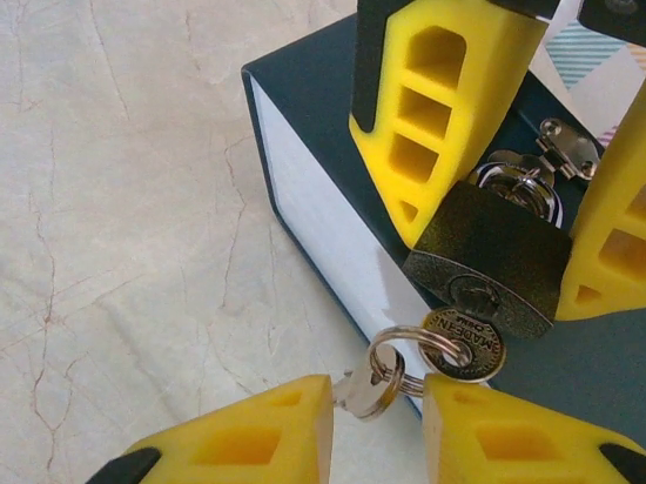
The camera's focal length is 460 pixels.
**Question:** Find the true width of the padlock. Use m.
**Answer:** About 0.030 metres.

**Question:** Give me the depth of the silver spare key. Use m.
**Answer:** About 0.106 metres.

**Question:** Tell me the distance between the padlock at (491, 256) and the dark blue box at (305, 163). Use m.
**Answer:** About 0.073 metres.

**Question:** Which is nearer in depth, the padlock or the dark blue box?
**Answer:** The padlock.

